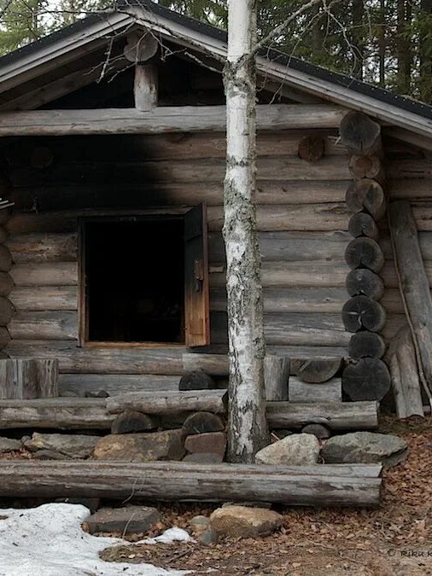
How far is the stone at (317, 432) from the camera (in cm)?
752.7
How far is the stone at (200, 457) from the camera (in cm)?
722.3
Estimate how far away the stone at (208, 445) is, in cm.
736.3
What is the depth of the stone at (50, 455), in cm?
787.1
